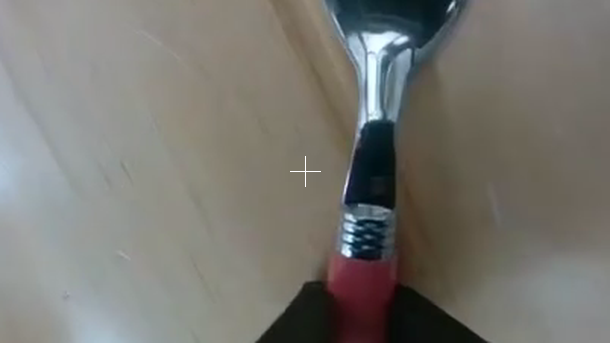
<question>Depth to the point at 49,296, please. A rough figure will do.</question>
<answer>105mm</answer>
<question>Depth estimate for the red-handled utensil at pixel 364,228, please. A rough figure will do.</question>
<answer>86mm</answer>
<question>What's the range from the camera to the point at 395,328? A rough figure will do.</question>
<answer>87mm</answer>
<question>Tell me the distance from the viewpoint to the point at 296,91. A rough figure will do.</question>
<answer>84mm</answer>
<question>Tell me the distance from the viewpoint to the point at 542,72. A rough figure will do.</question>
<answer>77mm</answer>
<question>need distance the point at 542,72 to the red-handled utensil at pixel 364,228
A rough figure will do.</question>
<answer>38mm</answer>
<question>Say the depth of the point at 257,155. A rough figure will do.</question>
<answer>88mm</answer>
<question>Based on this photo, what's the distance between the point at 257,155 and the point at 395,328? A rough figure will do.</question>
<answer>40mm</answer>
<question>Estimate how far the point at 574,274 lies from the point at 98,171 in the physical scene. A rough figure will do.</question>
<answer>90mm</answer>
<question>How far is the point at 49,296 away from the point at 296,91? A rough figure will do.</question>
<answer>70mm</answer>
